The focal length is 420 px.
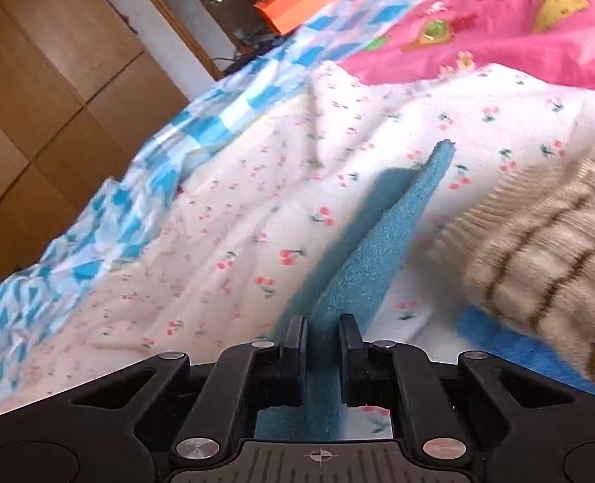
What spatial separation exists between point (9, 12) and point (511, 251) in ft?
7.379

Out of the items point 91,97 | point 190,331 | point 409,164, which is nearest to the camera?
point 409,164

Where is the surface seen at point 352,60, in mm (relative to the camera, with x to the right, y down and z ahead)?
(67, -228, 492)

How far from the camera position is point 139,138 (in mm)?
1962

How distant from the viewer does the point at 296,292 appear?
10.41 inches

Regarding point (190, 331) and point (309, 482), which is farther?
point (190, 331)

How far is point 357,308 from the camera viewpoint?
0.469ft

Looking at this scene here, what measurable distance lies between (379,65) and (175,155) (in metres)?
0.367

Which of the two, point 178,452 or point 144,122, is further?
point 144,122

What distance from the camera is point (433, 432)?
0.198 feet

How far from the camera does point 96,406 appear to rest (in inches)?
2.79

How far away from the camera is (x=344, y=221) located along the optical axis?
10.70 inches

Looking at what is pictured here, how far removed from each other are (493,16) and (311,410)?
38.8cm

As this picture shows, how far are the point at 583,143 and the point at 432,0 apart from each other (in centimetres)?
44.3

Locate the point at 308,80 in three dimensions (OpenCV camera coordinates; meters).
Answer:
(0.011, -0.185, 0.460)

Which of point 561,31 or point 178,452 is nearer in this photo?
point 178,452

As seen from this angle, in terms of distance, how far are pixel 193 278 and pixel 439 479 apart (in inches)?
12.71

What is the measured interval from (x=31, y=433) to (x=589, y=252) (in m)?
0.139

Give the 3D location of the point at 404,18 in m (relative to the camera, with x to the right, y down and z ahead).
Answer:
(0.143, -0.305, 0.507)

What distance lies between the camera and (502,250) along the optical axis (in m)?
0.129

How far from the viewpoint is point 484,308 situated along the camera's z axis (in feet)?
0.444

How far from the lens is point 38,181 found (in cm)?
180.8

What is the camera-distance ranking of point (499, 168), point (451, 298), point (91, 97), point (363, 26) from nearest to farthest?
point (451, 298) → point (499, 168) → point (363, 26) → point (91, 97)
